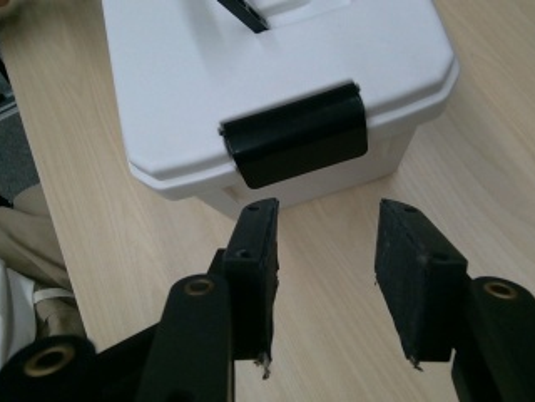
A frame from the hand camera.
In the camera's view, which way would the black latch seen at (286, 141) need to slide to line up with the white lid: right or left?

Left.

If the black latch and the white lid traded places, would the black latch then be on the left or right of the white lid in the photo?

Left.

